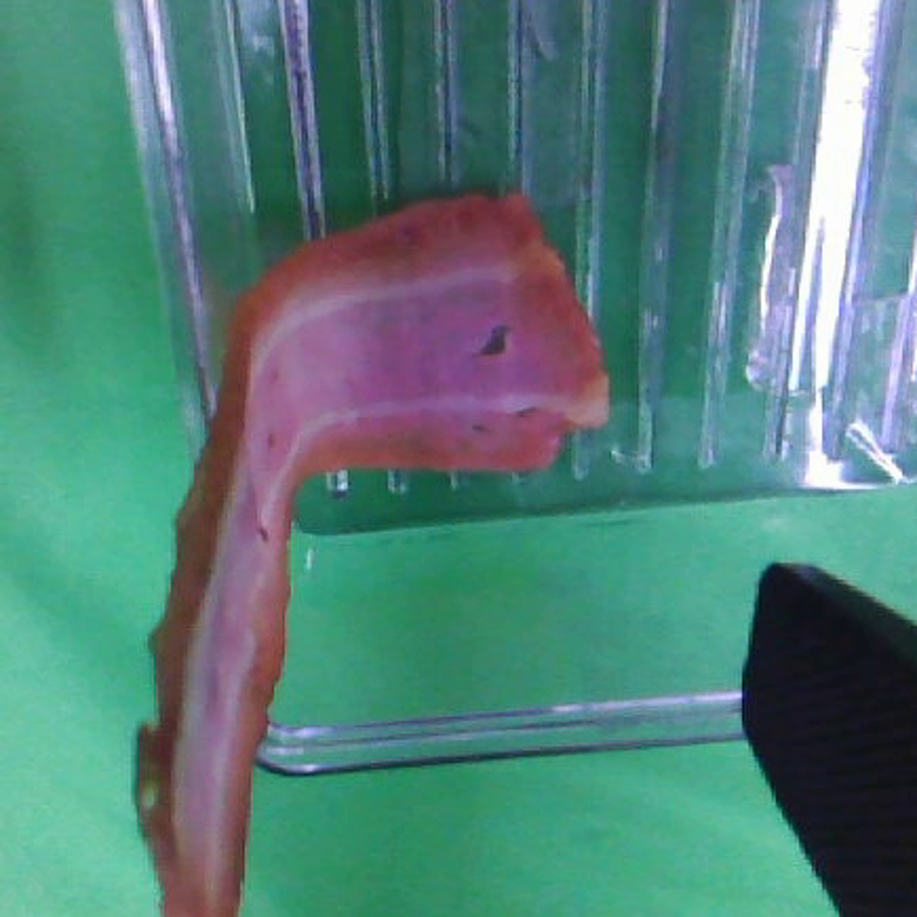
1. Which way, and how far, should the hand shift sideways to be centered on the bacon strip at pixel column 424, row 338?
Right by 0.016 m
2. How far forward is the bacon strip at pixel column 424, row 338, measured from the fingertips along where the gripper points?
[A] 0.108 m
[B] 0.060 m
B
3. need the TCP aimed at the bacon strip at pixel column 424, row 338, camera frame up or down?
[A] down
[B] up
B
